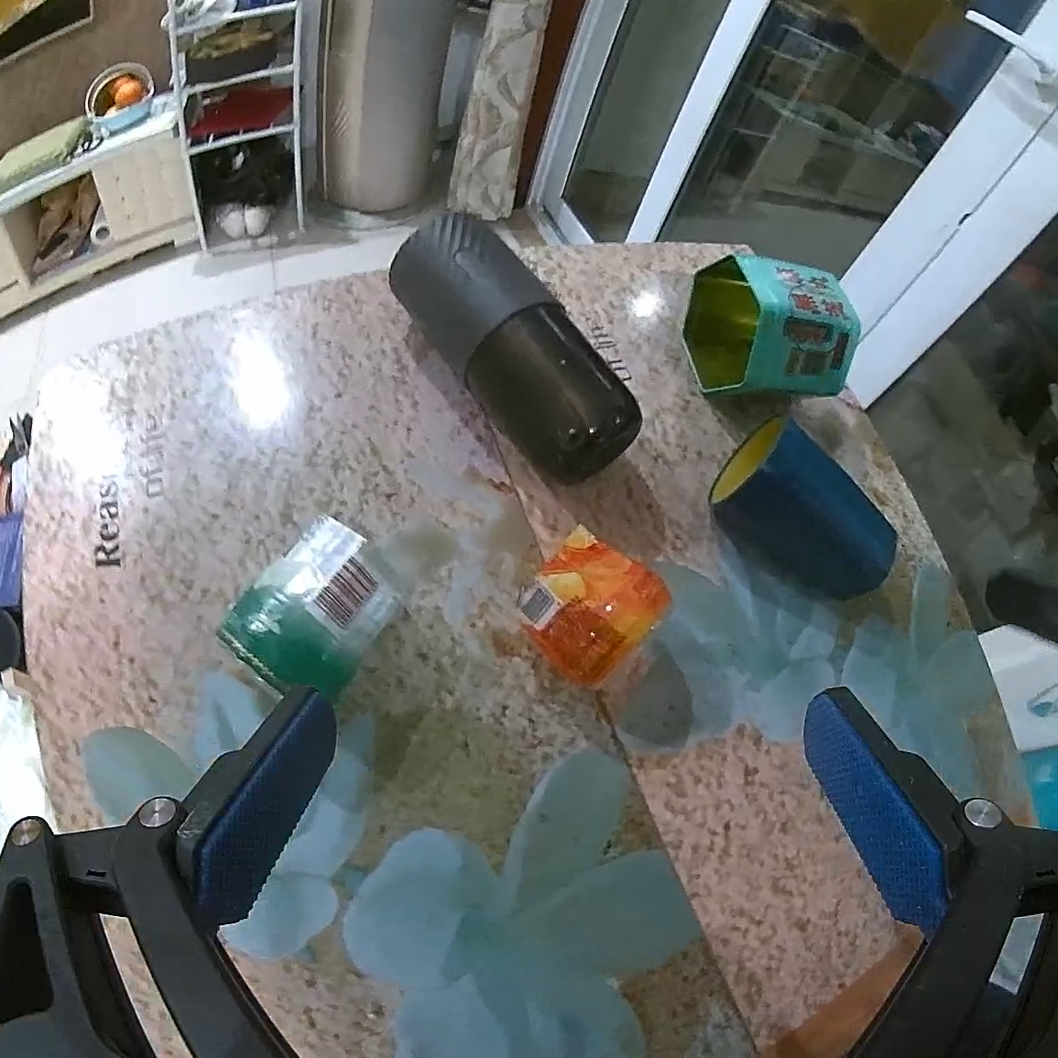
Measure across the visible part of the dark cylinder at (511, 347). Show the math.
Actual size ≈ 6.8 cm
Endpoints: (466, 384), (562, 307)
Size in pixels = √((562 − 466)² + (384 − 307)²) = 123 px
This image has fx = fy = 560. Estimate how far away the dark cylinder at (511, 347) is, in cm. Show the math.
Distance = focal length × actual size / size in pixels = 560 × 6.8 / 123 = 31.0 cm
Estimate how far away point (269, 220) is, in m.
1.257
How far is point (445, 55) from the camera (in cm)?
107.2
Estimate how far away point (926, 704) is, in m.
0.339
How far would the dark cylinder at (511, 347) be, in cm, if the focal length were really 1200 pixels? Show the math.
Distance = focal length × actual size / size in pixels = 1200 × 6.8 / 123 = 66.3 cm
